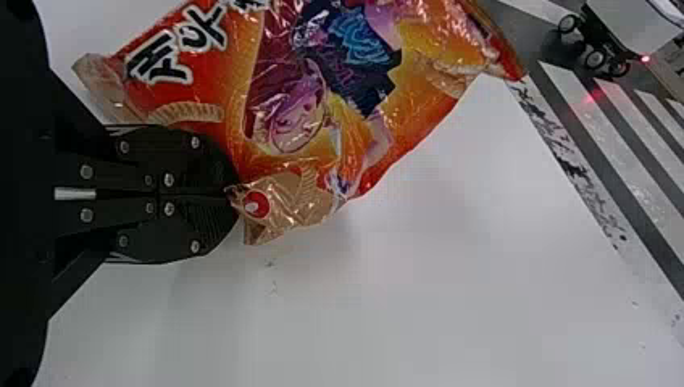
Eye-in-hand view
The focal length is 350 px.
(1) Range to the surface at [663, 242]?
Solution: 2.22 metres
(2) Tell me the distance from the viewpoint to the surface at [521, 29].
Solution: 3.19 metres
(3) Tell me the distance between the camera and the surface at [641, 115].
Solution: 3.50 metres
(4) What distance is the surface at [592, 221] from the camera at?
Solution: 0.39 metres
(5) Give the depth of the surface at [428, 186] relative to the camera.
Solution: 0.31 metres
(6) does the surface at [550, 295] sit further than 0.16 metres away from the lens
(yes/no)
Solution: Yes
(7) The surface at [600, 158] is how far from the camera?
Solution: 2.47 metres
